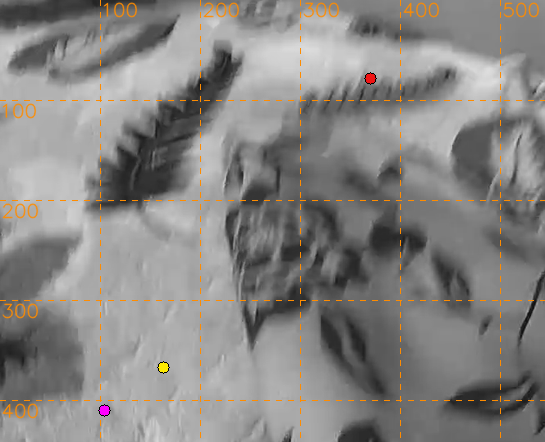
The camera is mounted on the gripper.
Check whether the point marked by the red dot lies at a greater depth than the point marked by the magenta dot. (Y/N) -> Y
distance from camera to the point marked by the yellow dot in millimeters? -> 182
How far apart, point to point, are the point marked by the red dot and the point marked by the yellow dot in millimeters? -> 320
